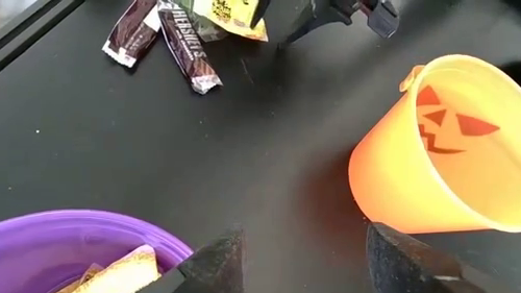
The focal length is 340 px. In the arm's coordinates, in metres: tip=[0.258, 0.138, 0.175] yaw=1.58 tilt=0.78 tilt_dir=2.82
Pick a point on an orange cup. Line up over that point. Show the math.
Orange cup: pixel (455, 166)
Spot straight below the gripper: (217, 286)
Offset right in the picture ≈ 0.236 m
Offset up in the picture ≈ 0.125 m
Picture right, in the arm's axes = (cos(yaw), sin(yaw)) = (cos(1.58), sin(1.58)) = (-0.009, 1.000)
Picture up, in the arm's axes = (-sin(yaw), cos(yaw)) = (-1.000, -0.009)
Move = offset right · picture right + offset up · picture up = 0.236 · (-0.009, 1.000) + 0.125 · (-1.000, -0.009) = (-0.127, 0.235) m
Goal = tip + move = (0.258, 0.138) + (-0.127, 0.235) = (0.131, 0.373) m
Length of the move = √((-0.127)² + 0.235²) = 0.267 m
Lined up before moving (within 0.02 m)? 0.267 ≥ 0.02, so no
